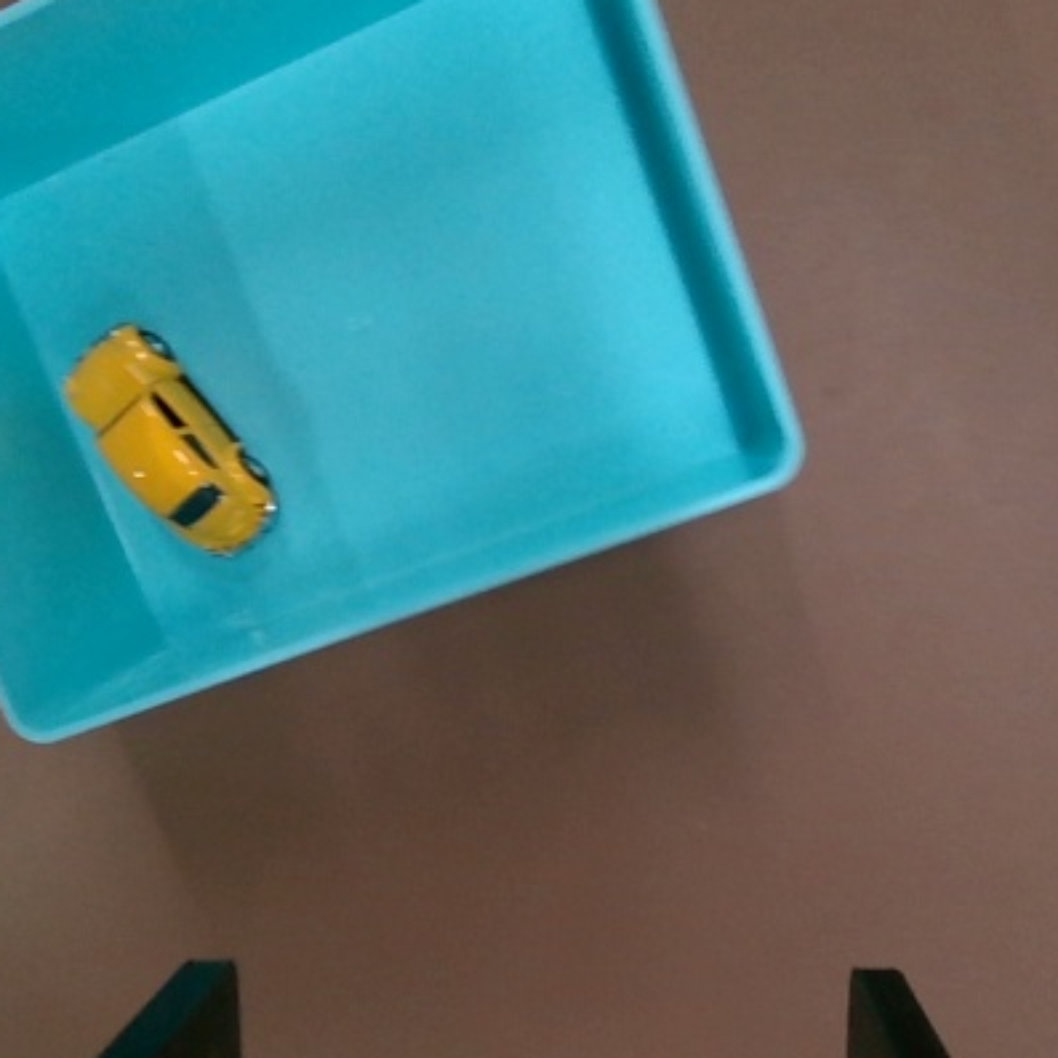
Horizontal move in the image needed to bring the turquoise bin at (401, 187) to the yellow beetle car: left.
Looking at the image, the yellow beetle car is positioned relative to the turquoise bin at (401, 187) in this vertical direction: down.
